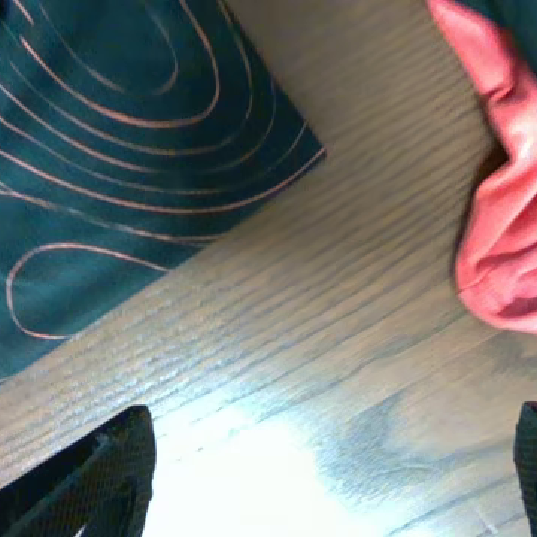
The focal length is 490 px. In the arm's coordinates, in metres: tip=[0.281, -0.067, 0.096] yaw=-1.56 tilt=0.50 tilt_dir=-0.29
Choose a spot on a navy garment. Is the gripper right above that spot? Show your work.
Navy garment: at (85, 132)
Where the gripper would land: (291, 361)
Offset right in the image ≈ -0.082 m
Offset up in the image ≈ 0.092 m
Image right, in the arm's axes = (cos(yaw), sin(yaw)) = (cos(-1.56), sin(-1.56)) = (0.011, -1.000)
Image up, in the arm's axes = (-sin(yaw), cos(yaw)) = (1.000, 0.011)
Move = offset right · image right + offset up · image up = -0.082 · (0.011, -1.000) + 0.092 · (1.000, 0.011) = (0.091, 0.083) m
Target = tip + move = (0.281, -0.067) + (0.091, 0.083) = (0.372, 0.016) m
Distance to move = √(0.091² + 0.083²) = 0.123 m
Lined up (within 0.02 m)? 0.123 ≥ 0.02, so no
